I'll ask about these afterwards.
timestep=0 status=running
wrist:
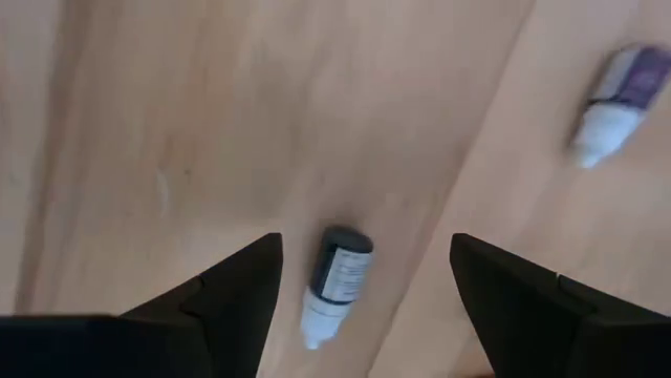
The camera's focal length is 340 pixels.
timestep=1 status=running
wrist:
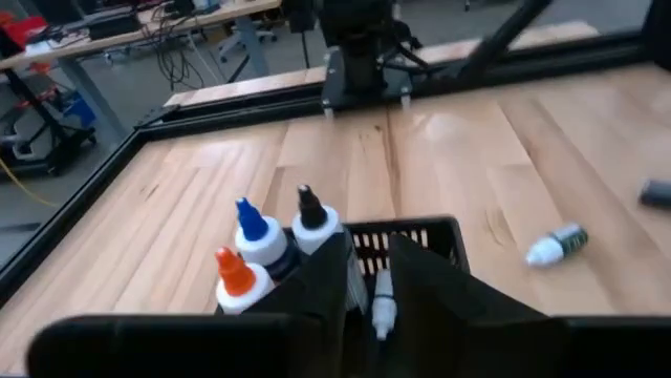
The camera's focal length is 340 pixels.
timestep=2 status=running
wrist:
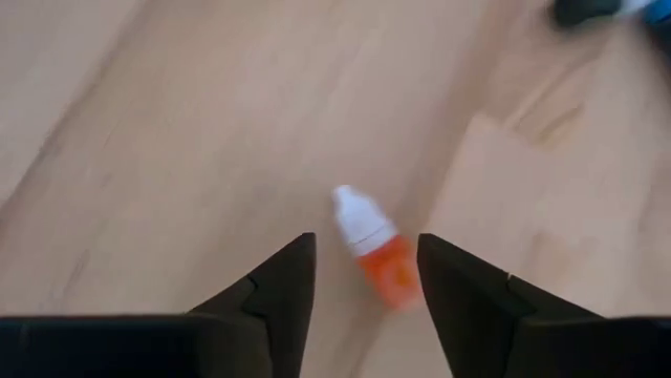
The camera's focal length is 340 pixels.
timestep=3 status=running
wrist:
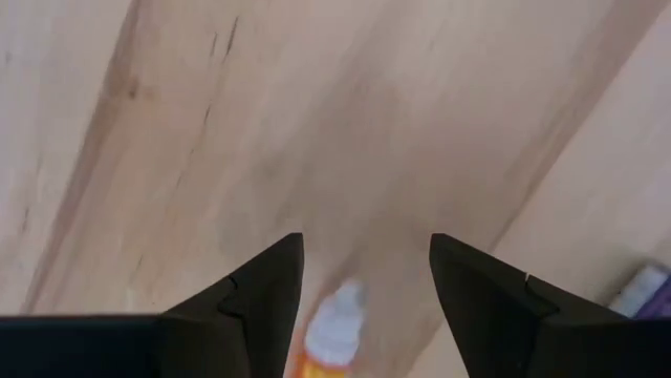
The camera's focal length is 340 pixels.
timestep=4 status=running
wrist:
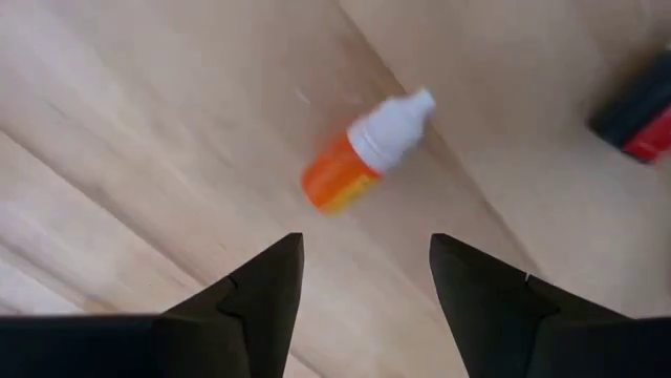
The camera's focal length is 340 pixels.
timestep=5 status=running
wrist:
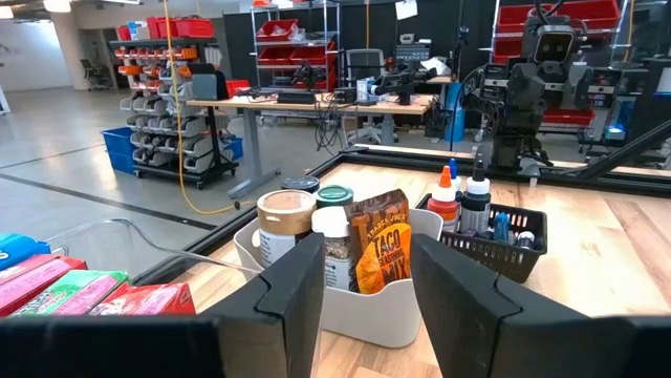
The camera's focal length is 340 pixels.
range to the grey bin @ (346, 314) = 304 mm
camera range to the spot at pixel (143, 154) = 3154 mm
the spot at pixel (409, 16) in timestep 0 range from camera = 115 mm
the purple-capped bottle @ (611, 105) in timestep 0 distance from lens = 133 mm
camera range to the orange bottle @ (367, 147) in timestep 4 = 107 mm
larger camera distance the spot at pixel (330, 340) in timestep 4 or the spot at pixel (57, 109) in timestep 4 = the spot at pixel (330, 340) in timestep 4
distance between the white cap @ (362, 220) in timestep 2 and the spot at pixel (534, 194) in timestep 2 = 87 mm
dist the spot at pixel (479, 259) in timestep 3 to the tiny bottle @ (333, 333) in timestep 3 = 67 mm
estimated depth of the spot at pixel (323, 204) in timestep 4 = 116 mm
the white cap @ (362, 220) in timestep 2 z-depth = 128 mm
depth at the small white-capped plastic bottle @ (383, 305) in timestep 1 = 229 mm
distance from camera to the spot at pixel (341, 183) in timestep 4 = 112 mm
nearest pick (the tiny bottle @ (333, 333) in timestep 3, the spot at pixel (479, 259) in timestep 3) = the spot at pixel (479, 259) in timestep 3
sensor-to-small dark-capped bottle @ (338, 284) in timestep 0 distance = 124 mm
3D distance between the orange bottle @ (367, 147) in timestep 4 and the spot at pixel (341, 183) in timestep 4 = 15 mm
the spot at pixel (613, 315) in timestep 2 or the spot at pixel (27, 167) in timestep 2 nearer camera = the spot at pixel (27, 167) in timestep 2
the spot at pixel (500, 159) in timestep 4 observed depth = 112 mm
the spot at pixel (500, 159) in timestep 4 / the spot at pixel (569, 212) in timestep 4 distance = 34 mm
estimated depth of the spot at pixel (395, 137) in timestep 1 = 412 mm
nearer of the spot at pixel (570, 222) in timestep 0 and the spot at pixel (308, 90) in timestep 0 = the spot at pixel (308, 90) in timestep 0
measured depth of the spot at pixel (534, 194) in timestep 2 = 157 mm
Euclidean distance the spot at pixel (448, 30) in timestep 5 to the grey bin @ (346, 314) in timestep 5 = 4572 mm
